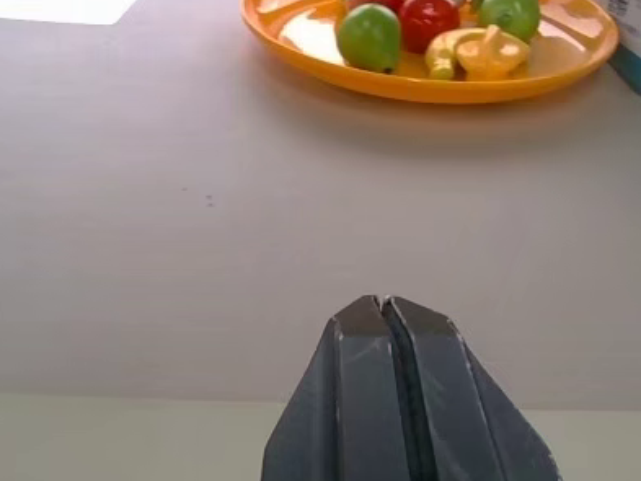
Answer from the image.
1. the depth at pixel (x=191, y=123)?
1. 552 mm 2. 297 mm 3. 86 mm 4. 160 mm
2
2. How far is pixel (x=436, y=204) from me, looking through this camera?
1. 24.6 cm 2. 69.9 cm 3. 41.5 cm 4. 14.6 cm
1
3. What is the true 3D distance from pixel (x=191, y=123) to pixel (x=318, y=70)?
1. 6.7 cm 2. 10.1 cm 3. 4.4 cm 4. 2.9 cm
1
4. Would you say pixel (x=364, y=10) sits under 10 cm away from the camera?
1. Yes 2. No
2
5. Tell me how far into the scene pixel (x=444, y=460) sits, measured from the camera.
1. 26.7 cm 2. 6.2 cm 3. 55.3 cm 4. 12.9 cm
2
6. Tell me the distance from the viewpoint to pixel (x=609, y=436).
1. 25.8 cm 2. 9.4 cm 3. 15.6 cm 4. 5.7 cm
3
